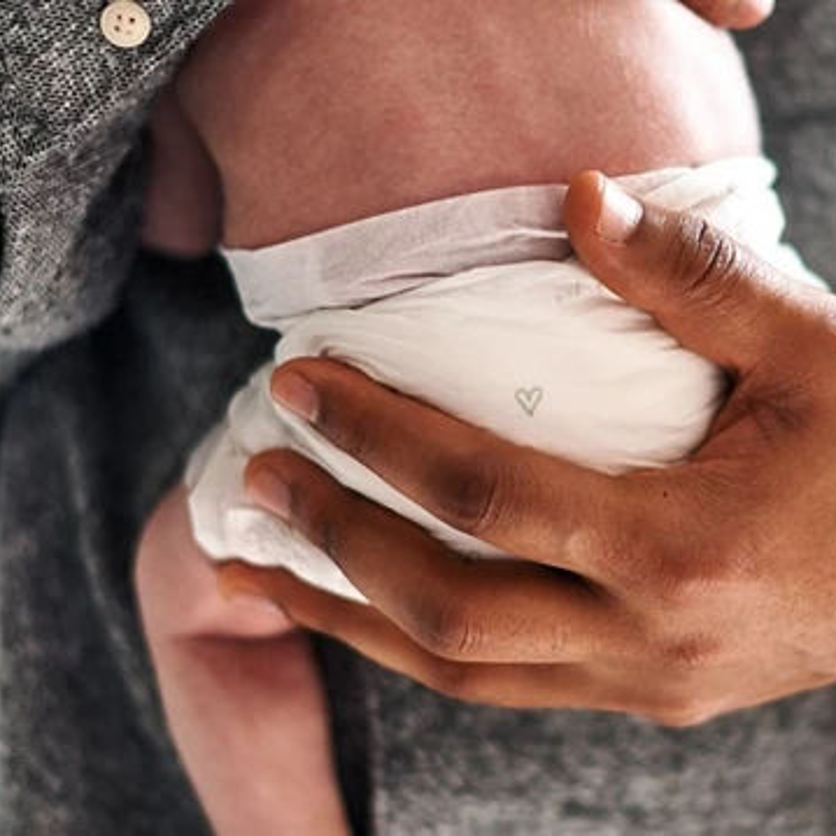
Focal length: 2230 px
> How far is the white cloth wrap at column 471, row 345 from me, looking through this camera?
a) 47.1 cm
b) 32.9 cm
a) 47.1 cm
